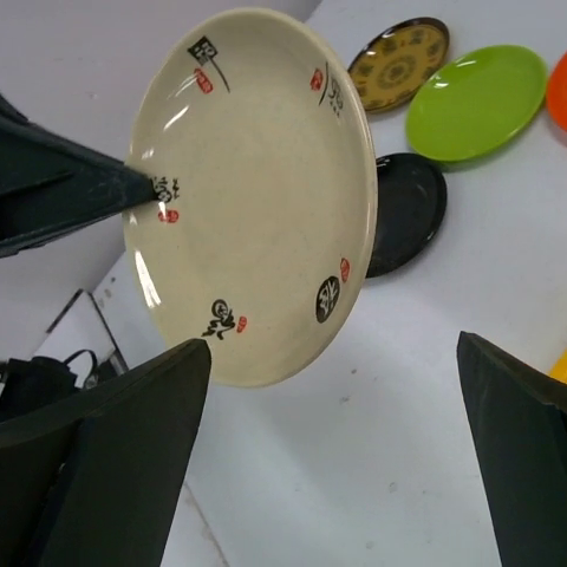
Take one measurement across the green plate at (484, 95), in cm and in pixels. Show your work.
Actual size: about 14.9 cm
Edge pixels: (408, 137), (546, 68)
Size in the image = sqrt((546 - 408)^2 + (137 - 68)^2) = 154 px
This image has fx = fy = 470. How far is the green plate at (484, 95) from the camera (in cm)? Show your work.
Distance from the camera = focal length * actual size / size in the image = 470 * 14.9 / 154 = 45.5 cm
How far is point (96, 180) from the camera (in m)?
0.222
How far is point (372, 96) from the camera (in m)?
0.592
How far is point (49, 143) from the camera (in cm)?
21.4
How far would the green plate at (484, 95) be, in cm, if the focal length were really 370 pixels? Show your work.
Distance from the camera = focal length * actual size / size in the image = 370 * 14.9 / 154 = 35.8 cm
